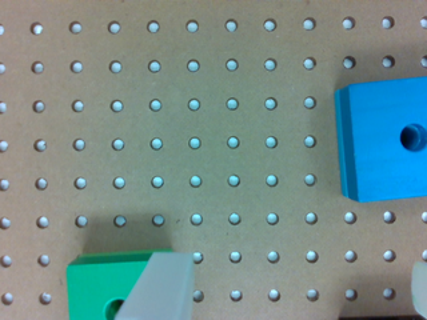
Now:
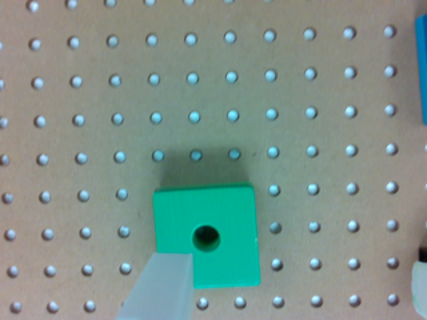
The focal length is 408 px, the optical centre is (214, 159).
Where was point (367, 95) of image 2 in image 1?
[288, 164]
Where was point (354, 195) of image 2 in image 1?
[275, 263]
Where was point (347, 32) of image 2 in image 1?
[269, 103]
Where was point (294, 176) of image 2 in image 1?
[217, 243]
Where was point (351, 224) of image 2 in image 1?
[273, 293]
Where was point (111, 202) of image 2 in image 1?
[33, 267]
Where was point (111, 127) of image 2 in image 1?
[35, 192]
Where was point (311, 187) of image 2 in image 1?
[234, 254]
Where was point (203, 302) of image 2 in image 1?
out of view
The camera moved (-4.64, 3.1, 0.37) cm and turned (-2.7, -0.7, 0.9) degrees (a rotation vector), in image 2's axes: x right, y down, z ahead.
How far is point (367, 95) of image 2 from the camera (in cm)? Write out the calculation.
Same point in image 1: (288, 164)
Lens distortion: small
Corrected for the turn = (288, 164) rotated by (2.7, 0.7, -0.9) degrees = (293, 144)
Disparity in x = 293 - 367 = -74 px
Pixels from centre = 293 - 214 = 79 px
Depth = (focal length * move right - pixels from centre * move ahead) / disparity = (408 * (-4.64) - 79 * 0.37) / (-74) = (-1893.12 - 29.23) / (-74) = -1922.35 / (-74) = 26.0 cm
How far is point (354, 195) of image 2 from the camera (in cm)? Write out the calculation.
Same point in image 1: (275, 263)
Lens distortion: small
Corrected for the turn = (275, 263) rotated by (2.7, 0.7, -0.9) degrees = (281, 242)
Disparity in x = 281 - 354 = -73 px
Pixels from centre = 281 - 214 = 67 px
Depth = (focal length * move right - pixels from centre * move ahead) / disparity = (408 * (-4.64) - 67 * 0.37) / (-73) = (-1893.12 - 24.79) / (-73) = -1917.91 / (-73) = 26.3 cm
